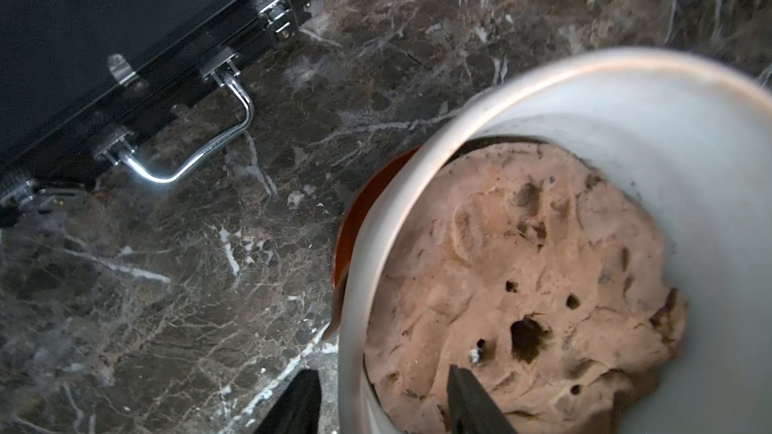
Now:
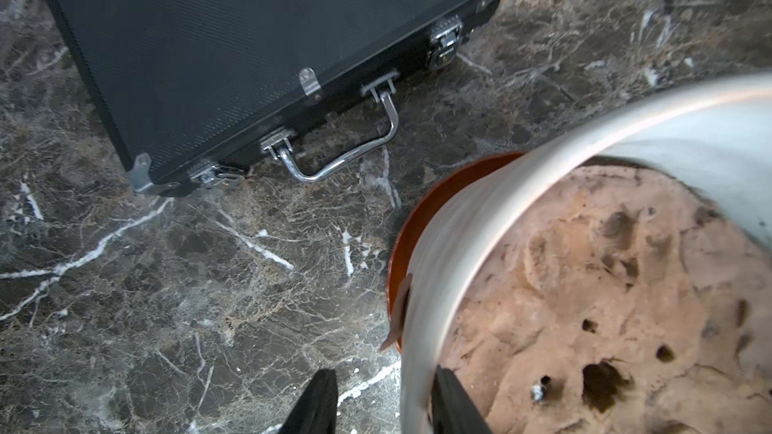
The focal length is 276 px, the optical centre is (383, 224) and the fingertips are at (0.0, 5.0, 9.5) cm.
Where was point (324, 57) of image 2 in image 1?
[136, 40]
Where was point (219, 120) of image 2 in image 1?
[16, 125]
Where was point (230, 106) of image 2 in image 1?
[27, 108]
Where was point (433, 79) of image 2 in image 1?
[286, 58]
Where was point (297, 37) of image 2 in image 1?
[100, 21]
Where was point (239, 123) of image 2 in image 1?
[42, 124]
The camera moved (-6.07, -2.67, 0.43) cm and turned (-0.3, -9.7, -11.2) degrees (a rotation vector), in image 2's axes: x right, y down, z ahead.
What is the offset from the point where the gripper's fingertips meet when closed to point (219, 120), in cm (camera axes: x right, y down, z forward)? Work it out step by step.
Same point in image 1: (16, 125)
Lens distortion: small
With the camera's turn undone = (16, 125) rotated by (0.3, 9.7, 11.2) degrees = (142, 86)
Parallax in x = 142 - 219 = -77 px
Pixels from centre = 142 - 383 = -241 px
Depth = (focal length * move right - pixels from centre * move ahead) / parallax = (276 * (-6.07) - (-241) * 0.43) / (-77) = (-1675.32 - (-103.63)) / (-77) = -1571.69 / (-77) = 20.4 cm
Right of the camera: about -12.0 cm
Down from the camera: about -7.2 cm
Offset = (right, down, depth) - fingertips = (-12.0, -7.2, 20.4) - (0.0, 5.0, 9.5) = (-12.0, -12.2, 10.9) cm
Between the fingers? no
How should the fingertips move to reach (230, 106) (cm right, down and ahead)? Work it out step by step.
Same point in image 1: (27, 108)
Lens distortion: small
With the camera's turn undone = (27, 108) rotated by (0.3, 9.7, 11.2) degrees = (152, 73)
Parallax in x = 152 - 230 = -78 px
Pixels from centre = 152 - 383 = -231 px
Depth = (focal length * move right - pixels from centre * move ahead) / parallax = (276 * (-6.07) - (-231) * 0.43) / (-78) = (-1675.32 - (-99.33)) / (-78) = -1575.99 / (-78) = 20.2 cm
Right of the camera: about -11.1 cm
Down from the camera: about -8.1 cm
Offset = (right, down, depth) - fingertips = (-11.1, -8.1, 20.2) - (0.0, 5.0, 9.5) = (-11.1, -13.1, 10.7) cm
Between the fingers? no
